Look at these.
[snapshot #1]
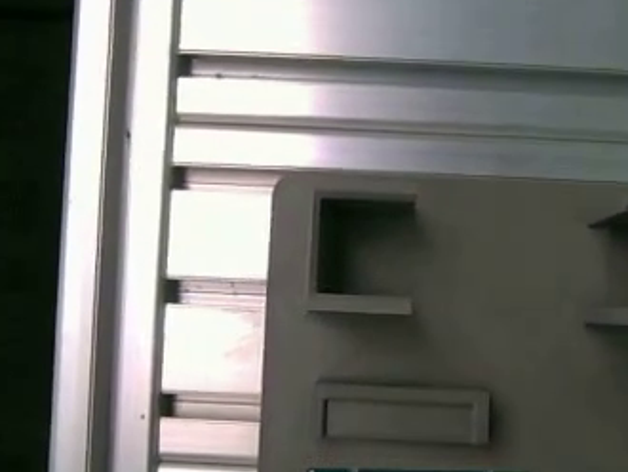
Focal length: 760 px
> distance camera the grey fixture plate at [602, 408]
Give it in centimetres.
24.7 cm.
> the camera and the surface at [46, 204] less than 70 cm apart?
Nope.
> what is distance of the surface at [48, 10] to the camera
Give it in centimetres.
117.1 cm.
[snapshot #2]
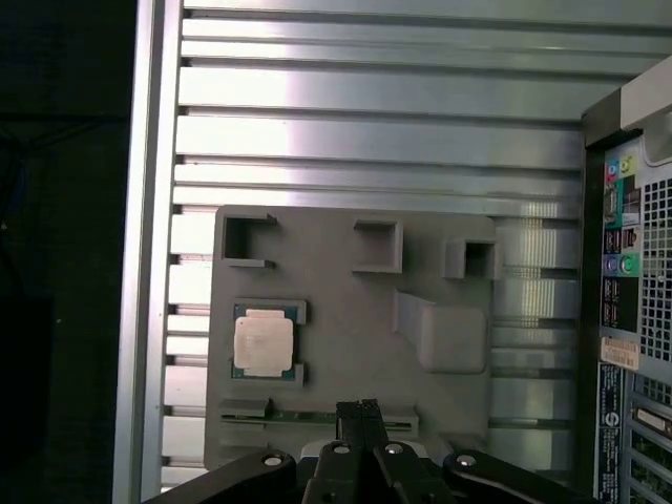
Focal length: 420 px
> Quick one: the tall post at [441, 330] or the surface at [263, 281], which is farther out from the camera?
The surface at [263, 281].
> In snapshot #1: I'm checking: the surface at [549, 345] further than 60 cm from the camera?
Nope.
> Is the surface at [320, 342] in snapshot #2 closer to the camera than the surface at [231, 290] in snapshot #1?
Nope.
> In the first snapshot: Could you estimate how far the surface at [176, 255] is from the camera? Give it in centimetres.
27.0 cm.
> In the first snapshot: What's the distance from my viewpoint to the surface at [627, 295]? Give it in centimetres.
25.0 cm.
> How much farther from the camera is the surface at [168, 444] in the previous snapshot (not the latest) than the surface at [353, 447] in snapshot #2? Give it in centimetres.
15.3 cm.
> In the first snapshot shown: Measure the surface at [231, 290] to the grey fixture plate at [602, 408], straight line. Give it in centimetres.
13.5 cm.
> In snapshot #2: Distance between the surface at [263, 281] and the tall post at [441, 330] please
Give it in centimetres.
17.4 cm.
